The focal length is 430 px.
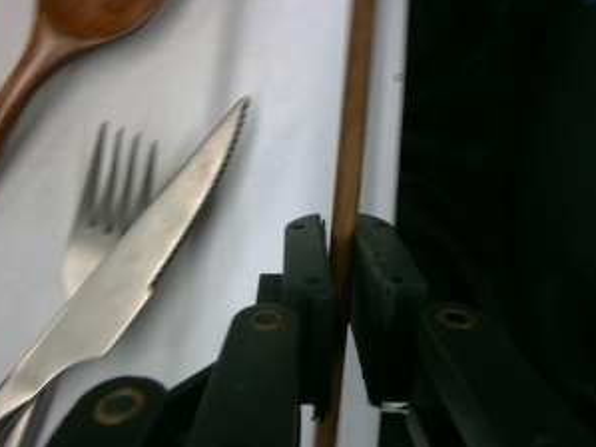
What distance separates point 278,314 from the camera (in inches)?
2.87

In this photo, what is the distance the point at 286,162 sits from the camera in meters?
0.164

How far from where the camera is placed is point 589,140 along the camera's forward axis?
195 mm

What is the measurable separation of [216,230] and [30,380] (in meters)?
0.076

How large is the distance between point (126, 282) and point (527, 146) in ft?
0.633

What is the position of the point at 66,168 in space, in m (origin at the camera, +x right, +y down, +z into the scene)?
(-0.082, -0.020, 0.152)

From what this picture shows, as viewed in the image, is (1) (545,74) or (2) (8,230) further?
(1) (545,74)

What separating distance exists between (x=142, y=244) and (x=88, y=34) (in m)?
0.074

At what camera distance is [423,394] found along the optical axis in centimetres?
7.1

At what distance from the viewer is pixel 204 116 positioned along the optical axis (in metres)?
0.160

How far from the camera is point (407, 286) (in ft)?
0.247

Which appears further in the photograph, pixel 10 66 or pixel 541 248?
pixel 541 248

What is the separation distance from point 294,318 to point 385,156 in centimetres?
11.2

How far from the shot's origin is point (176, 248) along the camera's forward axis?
0.141 metres

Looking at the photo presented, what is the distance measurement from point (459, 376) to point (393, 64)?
0.143 m

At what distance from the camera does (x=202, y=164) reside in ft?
0.470

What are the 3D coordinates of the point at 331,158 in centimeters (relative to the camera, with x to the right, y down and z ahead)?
(1.3, -2.5, 16.6)

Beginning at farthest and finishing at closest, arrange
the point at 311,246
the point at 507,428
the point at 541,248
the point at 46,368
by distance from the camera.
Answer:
the point at 541,248, the point at 46,368, the point at 311,246, the point at 507,428

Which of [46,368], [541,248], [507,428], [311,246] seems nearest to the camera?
[507,428]

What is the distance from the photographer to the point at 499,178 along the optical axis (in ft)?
0.735

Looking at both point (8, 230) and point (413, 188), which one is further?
point (413, 188)

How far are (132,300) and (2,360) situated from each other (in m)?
0.052

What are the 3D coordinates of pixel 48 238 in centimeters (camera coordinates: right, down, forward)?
(-8.7, 0.5, 15.0)
